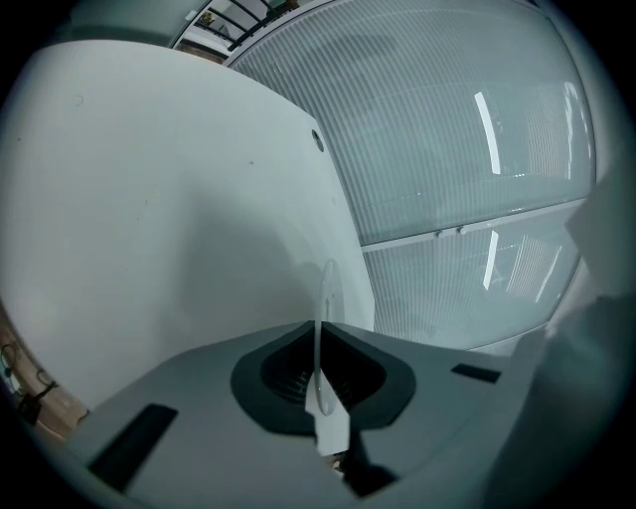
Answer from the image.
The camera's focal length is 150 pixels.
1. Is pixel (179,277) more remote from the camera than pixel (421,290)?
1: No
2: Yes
1
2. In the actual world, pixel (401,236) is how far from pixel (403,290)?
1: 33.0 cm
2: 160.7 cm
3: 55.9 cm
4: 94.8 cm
1
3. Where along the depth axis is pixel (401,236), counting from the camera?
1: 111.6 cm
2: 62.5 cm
2
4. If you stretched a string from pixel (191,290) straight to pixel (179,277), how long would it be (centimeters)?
1.2 cm
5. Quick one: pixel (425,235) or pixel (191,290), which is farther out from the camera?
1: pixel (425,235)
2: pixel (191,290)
1
